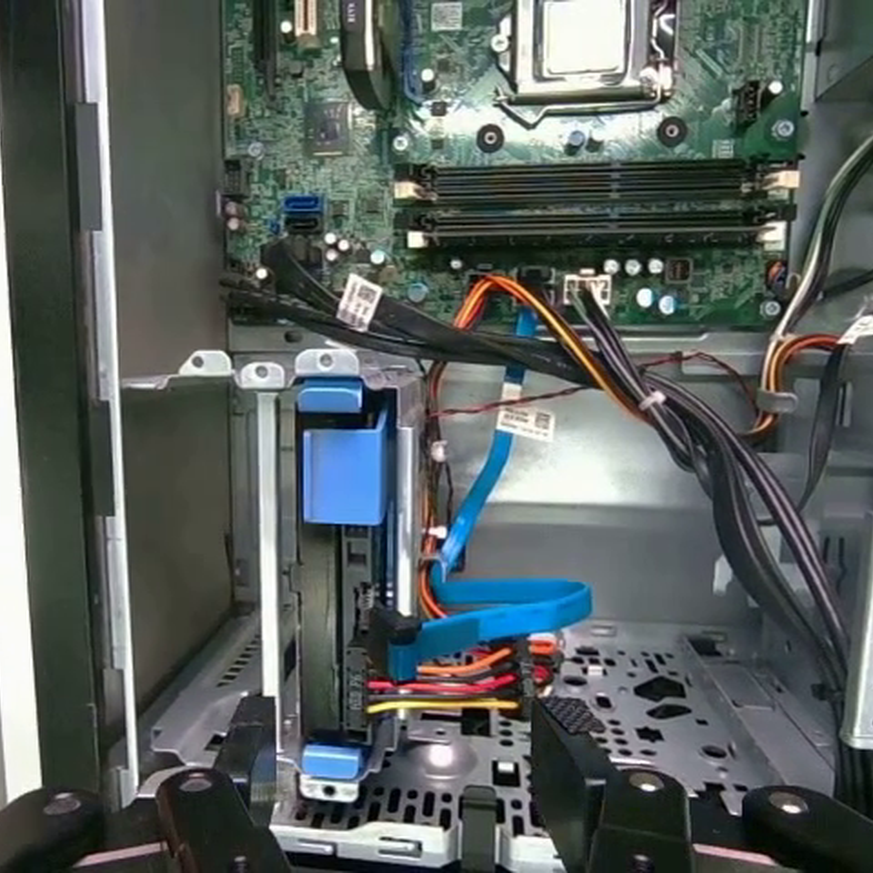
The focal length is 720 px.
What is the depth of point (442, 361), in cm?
27.6
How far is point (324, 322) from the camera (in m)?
0.277
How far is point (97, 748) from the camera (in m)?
0.204
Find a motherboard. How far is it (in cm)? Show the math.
Location: (604, 146)
Edge pixels: (226, 159), (796, 164)
Size in pixels = √((796 − 226)² + (164 − 159)²) = 570 px
Real size ≈ 23.8 cm
Distance = focal length × real size ÷ size in pixels = 720 × 23.8 ÷ 570 = 30.1 cm
